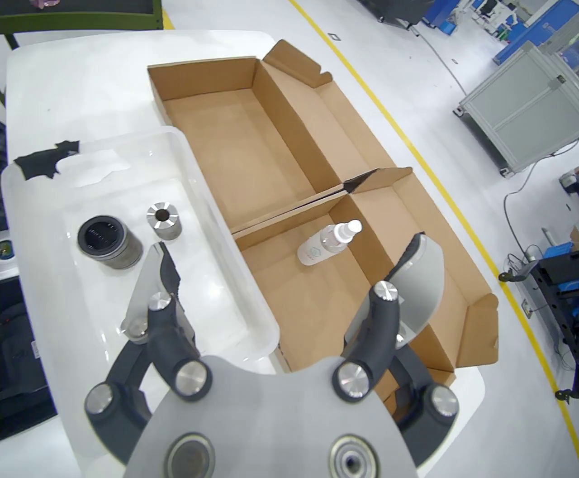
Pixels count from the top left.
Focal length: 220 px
Measured from the camera, the closer of pixel (111, 12) and pixel (272, 36) is pixel (111, 12).
Between pixel (432, 170) and pixel (157, 139), the lens is nearest to pixel (157, 139).
Pixel (455, 112) has a depth from the camera of 6.9 ft.
